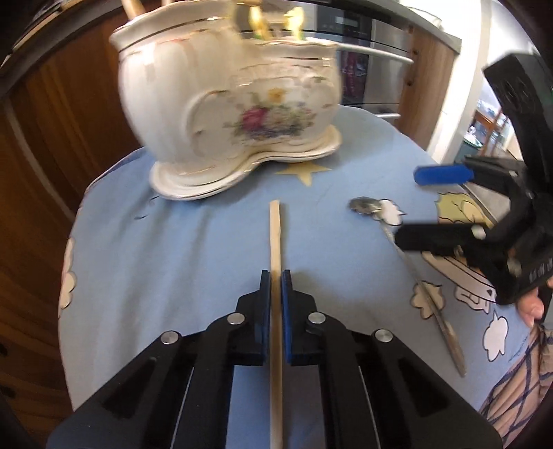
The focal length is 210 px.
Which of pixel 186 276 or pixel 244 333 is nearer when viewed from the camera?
pixel 244 333

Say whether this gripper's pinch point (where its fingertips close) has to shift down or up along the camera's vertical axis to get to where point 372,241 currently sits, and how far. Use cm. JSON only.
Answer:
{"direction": "up", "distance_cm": 2.4}

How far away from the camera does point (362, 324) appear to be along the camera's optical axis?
0.107 m

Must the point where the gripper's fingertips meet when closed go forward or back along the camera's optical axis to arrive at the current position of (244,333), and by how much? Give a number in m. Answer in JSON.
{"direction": "back", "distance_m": 0.056}

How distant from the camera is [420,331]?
0.099 metres

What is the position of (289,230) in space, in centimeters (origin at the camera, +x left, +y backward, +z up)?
(-1.1, -15.0, -0.3)

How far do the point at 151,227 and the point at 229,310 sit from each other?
92 millimetres

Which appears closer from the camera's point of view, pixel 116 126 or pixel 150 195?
pixel 150 195

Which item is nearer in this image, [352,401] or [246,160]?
[352,401]

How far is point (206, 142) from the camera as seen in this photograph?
4.84 inches

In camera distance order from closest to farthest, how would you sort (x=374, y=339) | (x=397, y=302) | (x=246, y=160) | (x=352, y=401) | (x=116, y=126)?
(x=352, y=401)
(x=374, y=339)
(x=397, y=302)
(x=246, y=160)
(x=116, y=126)

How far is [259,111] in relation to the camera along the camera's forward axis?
129 mm

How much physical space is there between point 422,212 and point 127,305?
24.5cm

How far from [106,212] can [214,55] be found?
0.163m

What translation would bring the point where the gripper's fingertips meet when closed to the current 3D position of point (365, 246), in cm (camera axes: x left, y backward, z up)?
(-6.5, -0.9, 2.1)

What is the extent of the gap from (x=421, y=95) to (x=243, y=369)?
981 mm

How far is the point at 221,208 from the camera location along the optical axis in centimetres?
16.2

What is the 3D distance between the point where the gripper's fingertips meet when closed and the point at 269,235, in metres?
0.033

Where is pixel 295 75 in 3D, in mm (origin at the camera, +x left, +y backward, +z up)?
(-14, -116, 102)

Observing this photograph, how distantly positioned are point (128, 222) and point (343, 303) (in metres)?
0.176

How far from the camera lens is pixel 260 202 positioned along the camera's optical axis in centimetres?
16.6

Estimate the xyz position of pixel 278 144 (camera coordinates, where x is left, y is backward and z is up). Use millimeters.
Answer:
(-4, -168, 69)

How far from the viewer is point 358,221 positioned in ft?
0.504

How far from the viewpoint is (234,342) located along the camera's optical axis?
0.070 meters

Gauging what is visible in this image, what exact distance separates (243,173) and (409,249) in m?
0.127

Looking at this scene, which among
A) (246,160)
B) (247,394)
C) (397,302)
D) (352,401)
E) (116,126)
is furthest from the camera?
(116,126)

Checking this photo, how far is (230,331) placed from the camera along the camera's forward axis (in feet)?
0.235
